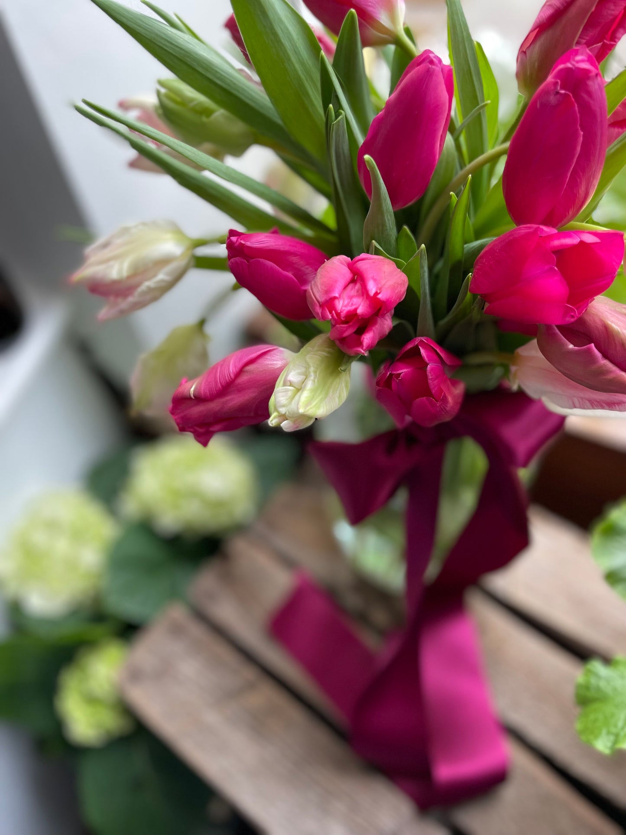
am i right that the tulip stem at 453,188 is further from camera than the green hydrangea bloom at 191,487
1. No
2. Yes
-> 1.
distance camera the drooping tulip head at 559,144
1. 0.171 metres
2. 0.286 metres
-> 2.
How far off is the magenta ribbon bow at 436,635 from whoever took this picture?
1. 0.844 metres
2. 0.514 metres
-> 2.
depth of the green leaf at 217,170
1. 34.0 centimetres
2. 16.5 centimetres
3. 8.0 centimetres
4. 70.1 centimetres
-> 1.
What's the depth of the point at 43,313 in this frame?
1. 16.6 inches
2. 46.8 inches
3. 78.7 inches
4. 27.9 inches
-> 4.
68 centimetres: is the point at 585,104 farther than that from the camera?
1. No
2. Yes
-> 1.
